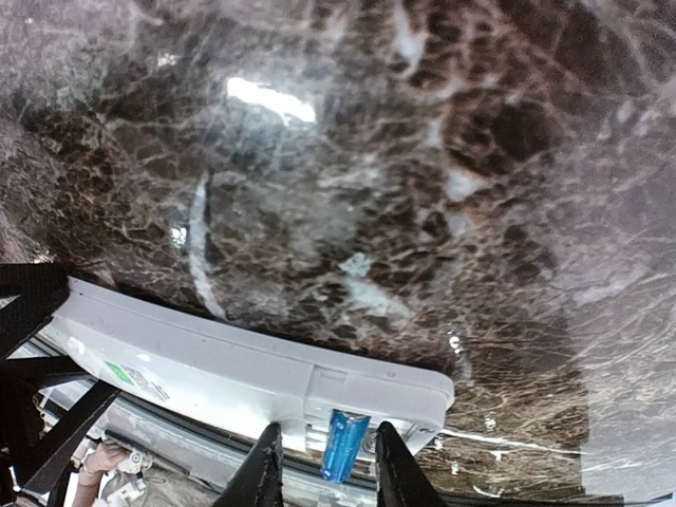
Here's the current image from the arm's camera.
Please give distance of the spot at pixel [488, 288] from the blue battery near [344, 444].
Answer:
6 cm
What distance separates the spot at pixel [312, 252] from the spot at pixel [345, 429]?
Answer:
5 cm
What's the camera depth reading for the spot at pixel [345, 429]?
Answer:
9 cm
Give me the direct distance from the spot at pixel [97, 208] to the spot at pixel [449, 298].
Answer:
8 cm
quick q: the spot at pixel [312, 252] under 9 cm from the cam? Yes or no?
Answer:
yes
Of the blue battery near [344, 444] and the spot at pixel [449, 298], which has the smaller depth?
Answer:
the spot at pixel [449, 298]
